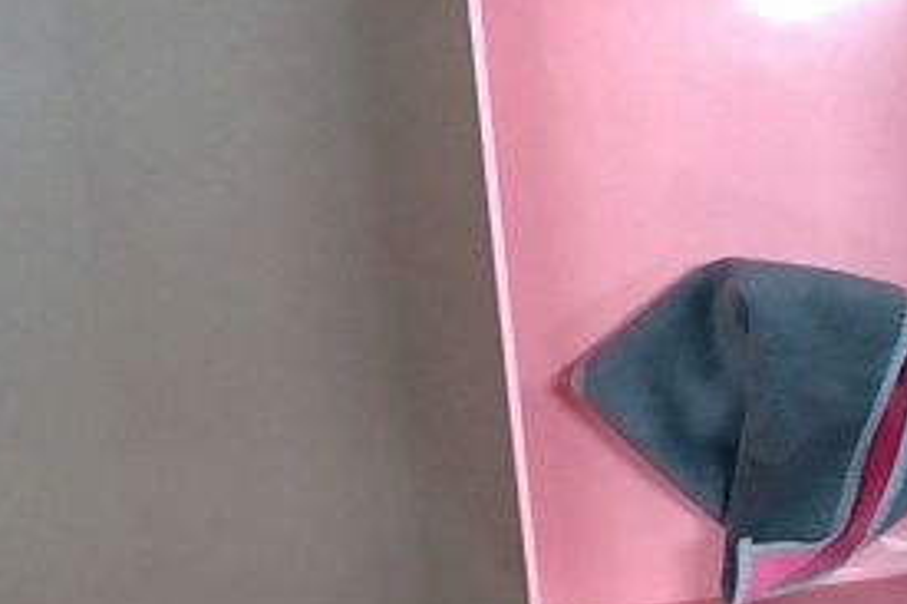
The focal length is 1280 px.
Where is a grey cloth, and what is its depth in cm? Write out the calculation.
Position in the image: (753, 377)
Edge pixels: (692, 271), (878, 532)
Apparent size = √((878 − 692)² + (532 − 271)²) = 320 px
Actual size ≈ 14.6 cm
Depth = focal length × actual size / apparent size = 1280 × 14.6 / 320 = 58.4 cm
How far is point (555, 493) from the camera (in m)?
0.604
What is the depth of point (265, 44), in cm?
55.0
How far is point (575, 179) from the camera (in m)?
0.568
